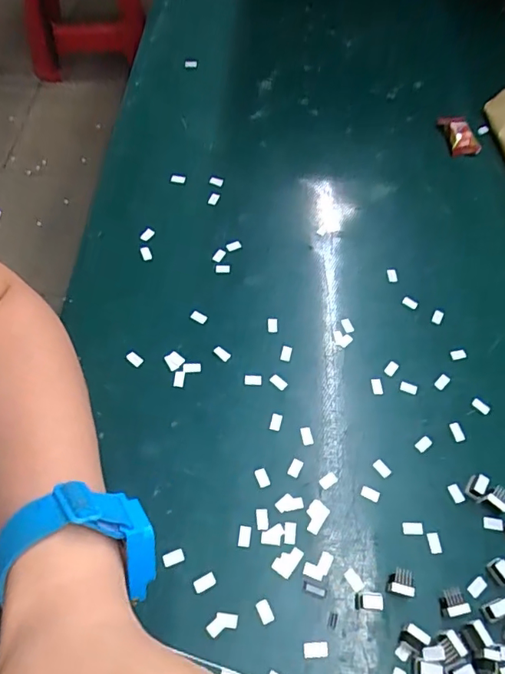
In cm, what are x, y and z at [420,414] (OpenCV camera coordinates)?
(11.3, 5.3, 34.4)

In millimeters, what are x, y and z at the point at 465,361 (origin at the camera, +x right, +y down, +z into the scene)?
(155, 18, 370)

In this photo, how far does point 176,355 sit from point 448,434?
0.190 meters

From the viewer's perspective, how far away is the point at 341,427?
335 millimetres

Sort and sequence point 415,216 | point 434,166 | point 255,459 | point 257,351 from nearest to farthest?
point 255,459 → point 257,351 → point 415,216 → point 434,166

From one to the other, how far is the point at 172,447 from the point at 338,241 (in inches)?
8.35

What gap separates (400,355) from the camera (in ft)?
1.196

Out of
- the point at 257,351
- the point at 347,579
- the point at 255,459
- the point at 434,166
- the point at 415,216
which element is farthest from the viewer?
the point at 434,166

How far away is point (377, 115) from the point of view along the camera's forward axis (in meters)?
0.493

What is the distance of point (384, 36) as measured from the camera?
0.389 metres

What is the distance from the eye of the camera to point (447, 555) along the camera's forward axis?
29.9 cm

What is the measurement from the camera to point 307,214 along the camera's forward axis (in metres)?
0.424

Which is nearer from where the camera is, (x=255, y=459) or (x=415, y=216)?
(x=255, y=459)

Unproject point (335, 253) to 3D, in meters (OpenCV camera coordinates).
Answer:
(0.066, -0.067, 0.409)

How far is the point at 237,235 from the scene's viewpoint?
15.89 inches

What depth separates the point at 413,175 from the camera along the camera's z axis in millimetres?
469

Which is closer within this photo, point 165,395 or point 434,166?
point 165,395

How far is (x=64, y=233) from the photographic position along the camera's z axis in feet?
4.266

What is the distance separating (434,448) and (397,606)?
0.099 meters

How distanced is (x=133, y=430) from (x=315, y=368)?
0.424 feet

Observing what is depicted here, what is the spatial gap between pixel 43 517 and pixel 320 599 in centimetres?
16.6

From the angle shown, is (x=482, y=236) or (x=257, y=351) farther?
(x=482, y=236)

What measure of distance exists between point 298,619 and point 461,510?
120 millimetres
